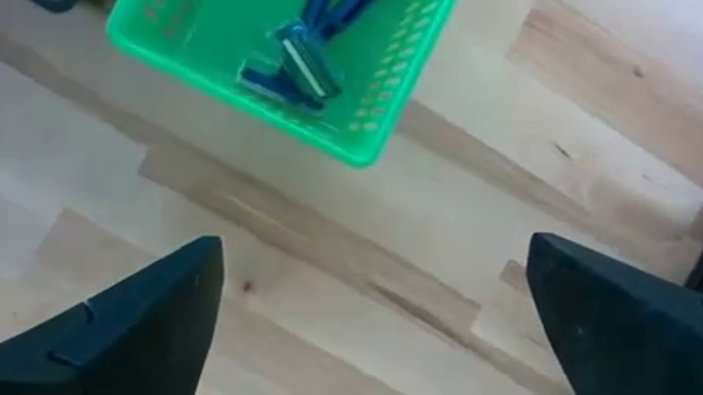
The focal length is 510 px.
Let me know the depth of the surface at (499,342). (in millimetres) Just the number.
272
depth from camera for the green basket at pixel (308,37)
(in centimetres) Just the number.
22.2
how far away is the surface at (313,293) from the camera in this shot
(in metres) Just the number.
0.257
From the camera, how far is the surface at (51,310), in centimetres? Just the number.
24.0
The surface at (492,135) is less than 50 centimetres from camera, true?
yep
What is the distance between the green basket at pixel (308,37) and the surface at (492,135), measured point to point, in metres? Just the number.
0.108
